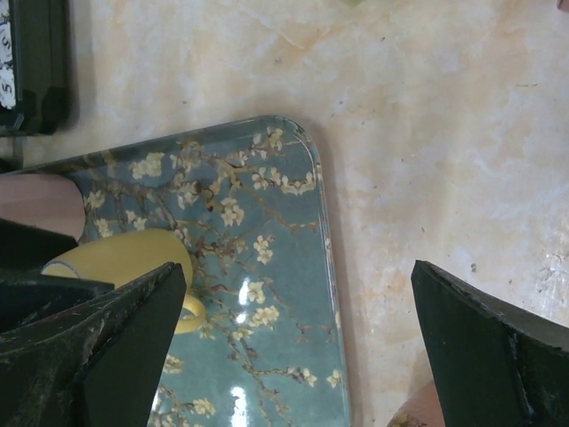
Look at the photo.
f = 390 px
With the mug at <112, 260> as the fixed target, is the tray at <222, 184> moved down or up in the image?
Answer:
down
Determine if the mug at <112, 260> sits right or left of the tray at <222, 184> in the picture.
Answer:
left
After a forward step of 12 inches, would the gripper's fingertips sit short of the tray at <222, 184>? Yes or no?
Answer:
no
